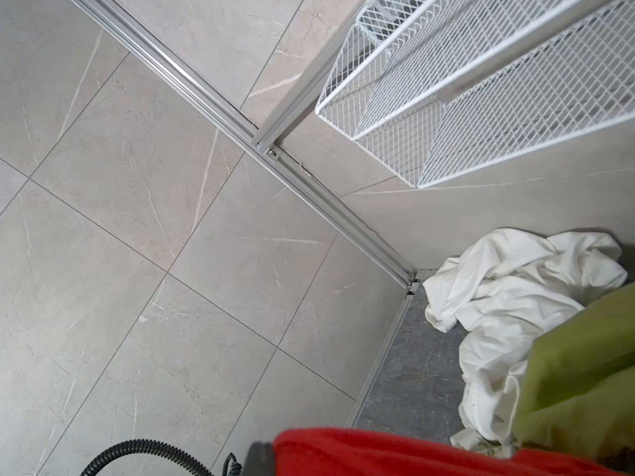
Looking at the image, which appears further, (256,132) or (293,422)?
(293,422)

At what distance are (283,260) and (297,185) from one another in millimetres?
145

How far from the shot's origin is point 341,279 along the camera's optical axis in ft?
2.445

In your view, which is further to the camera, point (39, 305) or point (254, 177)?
point (254, 177)

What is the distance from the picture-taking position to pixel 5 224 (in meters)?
0.476

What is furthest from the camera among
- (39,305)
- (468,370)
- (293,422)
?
(293,422)

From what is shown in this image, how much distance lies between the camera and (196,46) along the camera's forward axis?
0.551m

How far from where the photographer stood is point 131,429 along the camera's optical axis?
52.5 centimetres

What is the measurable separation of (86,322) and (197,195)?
277 mm

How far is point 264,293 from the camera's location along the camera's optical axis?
66.0cm

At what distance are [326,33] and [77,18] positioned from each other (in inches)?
17.78

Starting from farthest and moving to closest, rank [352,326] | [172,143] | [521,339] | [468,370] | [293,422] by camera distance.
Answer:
1. [352,326]
2. [293,422]
3. [172,143]
4. [468,370]
5. [521,339]

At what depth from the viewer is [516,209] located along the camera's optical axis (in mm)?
505

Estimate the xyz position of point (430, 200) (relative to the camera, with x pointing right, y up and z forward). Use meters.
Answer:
(0.175, 0.053, 0.583)

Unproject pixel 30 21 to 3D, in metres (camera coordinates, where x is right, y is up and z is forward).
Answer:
(-0.465, 0.329, 0.525)

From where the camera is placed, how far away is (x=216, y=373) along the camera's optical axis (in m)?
0.601

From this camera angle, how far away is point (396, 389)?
2.010 feet

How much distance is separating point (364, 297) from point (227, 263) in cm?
31.5

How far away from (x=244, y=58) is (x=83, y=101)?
285 mm

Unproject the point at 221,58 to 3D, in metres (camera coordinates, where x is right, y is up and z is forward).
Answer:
(-0.155, 0.263, 0.547)

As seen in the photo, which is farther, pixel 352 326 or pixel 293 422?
pixel 352 326

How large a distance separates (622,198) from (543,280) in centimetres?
10.8

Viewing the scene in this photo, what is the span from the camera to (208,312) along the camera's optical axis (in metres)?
0.606
